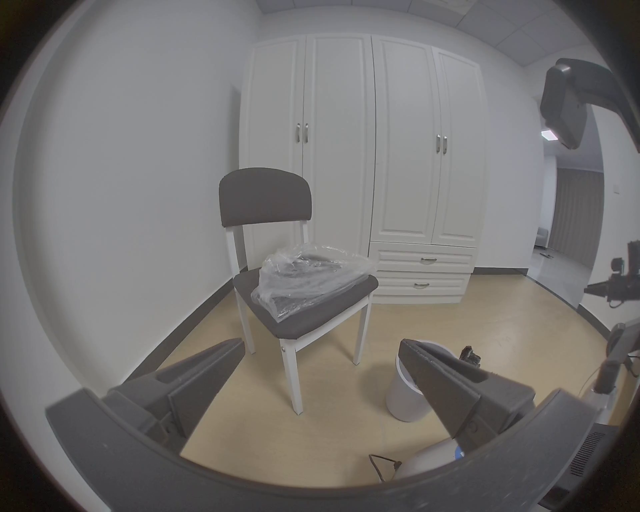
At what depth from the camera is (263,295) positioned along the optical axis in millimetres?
322

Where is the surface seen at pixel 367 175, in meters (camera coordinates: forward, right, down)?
(0.871, 0.261, -0.447)

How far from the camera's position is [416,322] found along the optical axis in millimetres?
940

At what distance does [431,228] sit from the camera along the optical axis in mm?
927

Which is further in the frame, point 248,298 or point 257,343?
point 257,343

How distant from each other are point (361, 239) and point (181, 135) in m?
1.166

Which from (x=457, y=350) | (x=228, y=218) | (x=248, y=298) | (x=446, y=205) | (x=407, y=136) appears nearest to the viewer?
(x=248, y=298)

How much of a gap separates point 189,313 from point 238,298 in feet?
1.690

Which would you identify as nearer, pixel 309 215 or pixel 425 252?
pixel 309 215

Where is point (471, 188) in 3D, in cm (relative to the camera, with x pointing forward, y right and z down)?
(80.6, 93.9, -42.2)

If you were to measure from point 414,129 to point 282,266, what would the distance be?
3.285ft

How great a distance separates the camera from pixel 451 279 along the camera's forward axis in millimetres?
1016

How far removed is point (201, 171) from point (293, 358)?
109.6cm

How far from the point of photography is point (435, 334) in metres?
0.824

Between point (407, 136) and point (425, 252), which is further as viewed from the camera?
point (425, 252)

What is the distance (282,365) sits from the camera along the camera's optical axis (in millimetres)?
687

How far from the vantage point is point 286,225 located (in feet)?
3.322

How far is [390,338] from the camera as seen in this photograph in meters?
0.839

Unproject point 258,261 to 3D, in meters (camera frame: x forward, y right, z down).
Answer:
(1.114, -0.411, 0.029)

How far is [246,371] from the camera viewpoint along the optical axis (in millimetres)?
635

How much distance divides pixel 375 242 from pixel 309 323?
2.493ft

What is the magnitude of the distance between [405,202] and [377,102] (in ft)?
1.938

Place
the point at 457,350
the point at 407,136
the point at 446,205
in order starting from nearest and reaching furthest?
the point at 457,350
the point at 407,136
the point at 446,205
